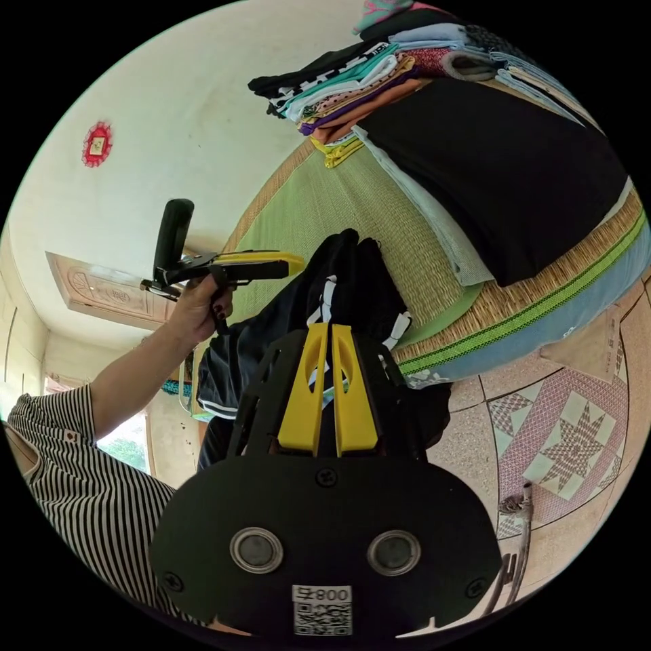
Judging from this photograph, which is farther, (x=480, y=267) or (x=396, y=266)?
(x=396, y=266)

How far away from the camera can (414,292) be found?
186mm

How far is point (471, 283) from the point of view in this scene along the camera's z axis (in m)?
0.132

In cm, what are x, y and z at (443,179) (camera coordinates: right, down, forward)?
(10.2, -13.6, 12.1)

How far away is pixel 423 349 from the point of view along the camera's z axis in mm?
172

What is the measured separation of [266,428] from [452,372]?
0.195 meters

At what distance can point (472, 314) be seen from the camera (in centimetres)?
14.3

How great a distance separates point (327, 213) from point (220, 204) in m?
0.789

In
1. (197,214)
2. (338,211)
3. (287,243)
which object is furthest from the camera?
(197,214)

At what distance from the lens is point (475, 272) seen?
124 mm

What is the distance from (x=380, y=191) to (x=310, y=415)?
314 mm

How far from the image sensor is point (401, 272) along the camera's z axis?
202mm

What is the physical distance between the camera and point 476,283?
0.131m

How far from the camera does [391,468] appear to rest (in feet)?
0.151

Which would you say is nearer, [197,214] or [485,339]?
[485,339]

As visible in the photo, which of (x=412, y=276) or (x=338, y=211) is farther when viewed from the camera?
(x=338, y=211)

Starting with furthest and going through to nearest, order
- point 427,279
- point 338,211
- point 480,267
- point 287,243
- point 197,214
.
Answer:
point 197,214 > point 287,243 > point 338,211 > point 427,279 > point 480,267

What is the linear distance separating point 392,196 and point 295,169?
50.3cm

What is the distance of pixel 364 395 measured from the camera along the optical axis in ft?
0.247

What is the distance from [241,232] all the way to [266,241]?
1.307 feet

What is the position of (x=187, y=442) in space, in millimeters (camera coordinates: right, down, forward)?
(-2081, 1625, 2054)

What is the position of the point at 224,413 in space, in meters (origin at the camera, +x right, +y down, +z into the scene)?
(-0.304, 0.238, 0.472)

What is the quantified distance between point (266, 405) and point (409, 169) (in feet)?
0.845
